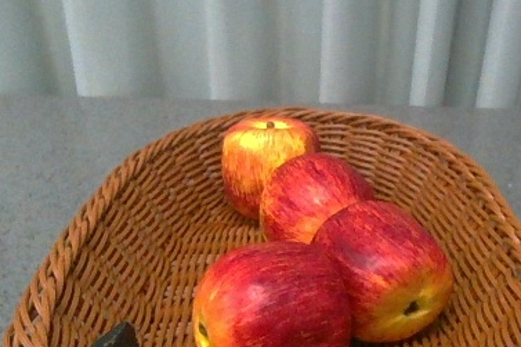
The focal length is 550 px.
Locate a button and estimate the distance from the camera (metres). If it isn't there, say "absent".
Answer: absent
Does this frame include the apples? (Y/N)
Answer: Y
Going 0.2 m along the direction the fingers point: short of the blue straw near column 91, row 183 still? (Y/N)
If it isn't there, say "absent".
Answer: absent
